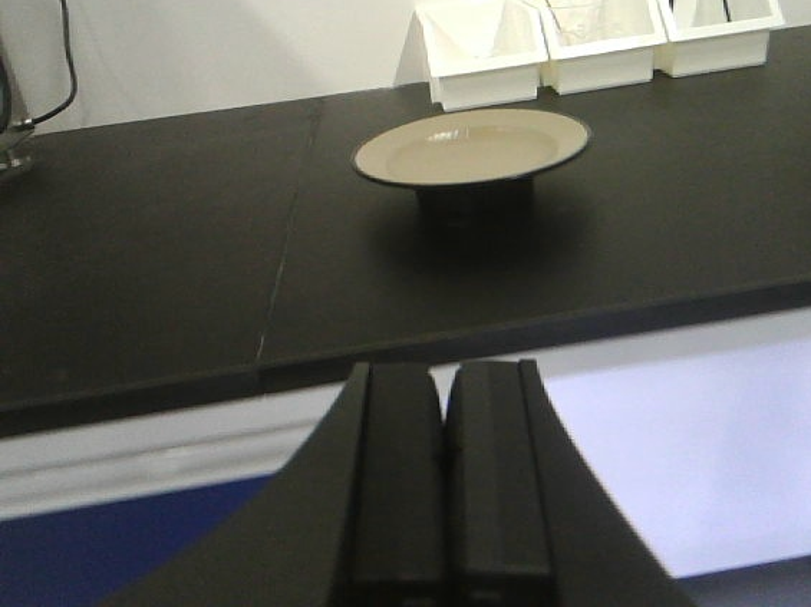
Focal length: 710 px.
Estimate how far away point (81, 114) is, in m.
1.126
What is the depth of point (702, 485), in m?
1.049
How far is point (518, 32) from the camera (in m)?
1.012
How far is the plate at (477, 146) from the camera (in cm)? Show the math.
True span ≈ 21.8 cm
Edges: (353, 160), (588, 134)
Span in pixels = √((588 − 353)² + (160 − 134)²) = 236 px
Depth = focal length × true span ÷ span in pixels = 710 × 21.8 ÷ 236 = 65.6 cm
